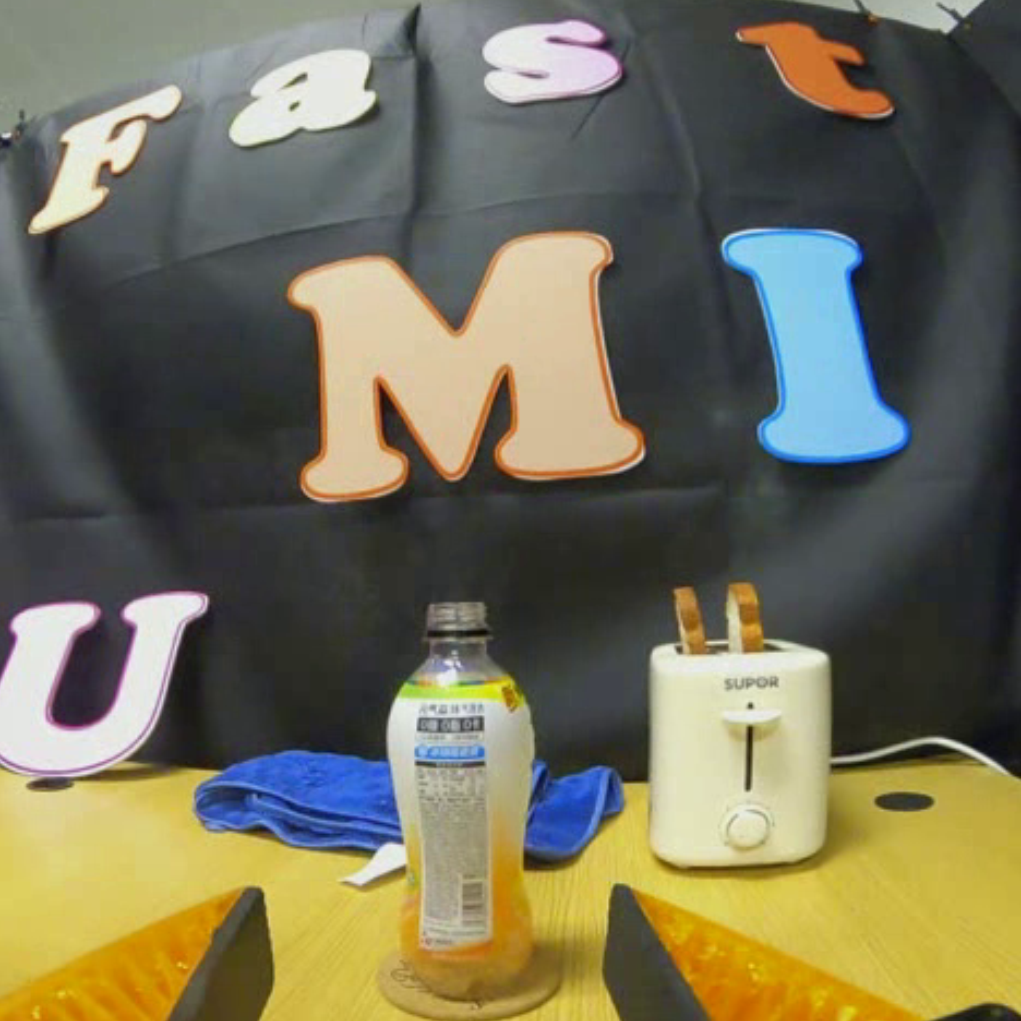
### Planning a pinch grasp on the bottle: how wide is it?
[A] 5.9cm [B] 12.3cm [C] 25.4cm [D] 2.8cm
[A] 5.9cm

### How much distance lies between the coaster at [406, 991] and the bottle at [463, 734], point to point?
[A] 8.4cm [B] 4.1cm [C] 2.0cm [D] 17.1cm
[D] 17.1cm

